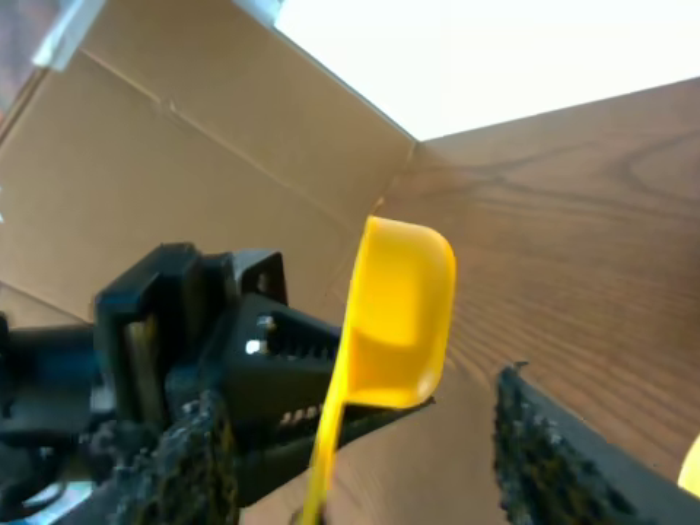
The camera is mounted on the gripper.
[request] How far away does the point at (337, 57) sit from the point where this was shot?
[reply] Roughly 828 millimetres.
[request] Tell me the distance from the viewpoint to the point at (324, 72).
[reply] Roughly 868 millimetres.
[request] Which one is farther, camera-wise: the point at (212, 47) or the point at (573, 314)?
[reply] The point at (212, 47).
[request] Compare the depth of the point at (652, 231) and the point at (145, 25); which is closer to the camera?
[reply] The point at (652, 231).
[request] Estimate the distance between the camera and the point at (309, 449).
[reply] Roughly 154 millimetres.
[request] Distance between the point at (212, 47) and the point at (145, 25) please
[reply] Roughly 110 millimetres.
